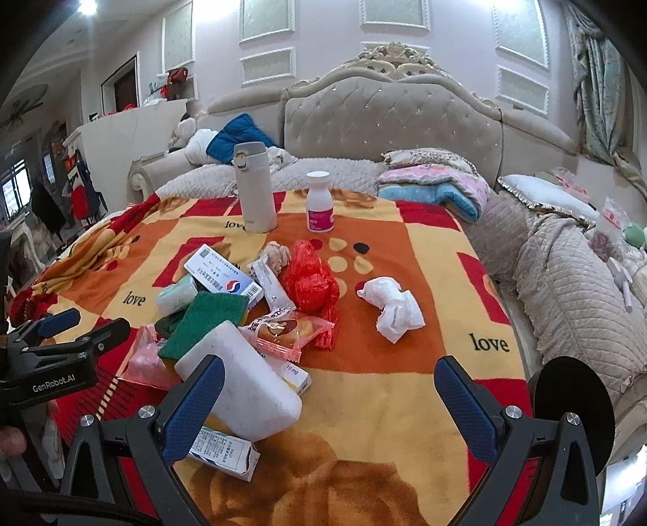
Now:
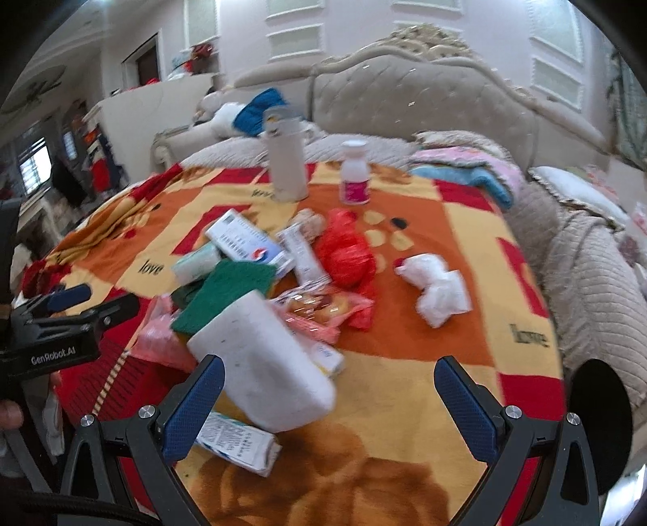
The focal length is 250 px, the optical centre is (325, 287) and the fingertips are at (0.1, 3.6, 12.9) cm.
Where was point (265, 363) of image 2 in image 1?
[241, 381]
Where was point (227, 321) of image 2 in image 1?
[207, 347]
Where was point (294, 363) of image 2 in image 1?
[266, 380]
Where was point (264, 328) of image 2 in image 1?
[238, 351]
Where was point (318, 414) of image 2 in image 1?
[287, 424]
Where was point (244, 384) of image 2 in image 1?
[224, 400]
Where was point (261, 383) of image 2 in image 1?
[238, 399]
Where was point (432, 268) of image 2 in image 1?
[387, 290]
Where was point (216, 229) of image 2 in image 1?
[192, 262]
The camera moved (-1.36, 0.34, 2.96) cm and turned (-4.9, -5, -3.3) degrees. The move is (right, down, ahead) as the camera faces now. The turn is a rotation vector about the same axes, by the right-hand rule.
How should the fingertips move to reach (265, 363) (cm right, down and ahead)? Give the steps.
In image 1: (241, 381)
Lens distortion: too large to triangulate
Estimated depth: about 13.0 cm
Right of the camera: about -3.3 cm
Down from the camera: about 4.2 cm
Offset = (right, down, depth) - fingertips = (-3.3, 4.2, 13.0) - (0.1, 3.6, 12.9) = (-3.4, 0.6, 0.1) cm
Between the fingers? maybe
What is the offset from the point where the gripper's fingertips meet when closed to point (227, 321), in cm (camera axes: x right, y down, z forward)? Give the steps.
In image 1: (207, 347)
Lens distortion: too large to triangulate
Estimated depth: about 13.0 cm
Right of the camera: about -5.4 cm
Down from the camera: about 1.9 cm
Offset = (right, down, depth) - fingertips = (-5.4, 1.9, 13.0) - (0.1, 3.6, 12.9) = (-5.5, -1.7, 0.1) cm
Between the fingers? no
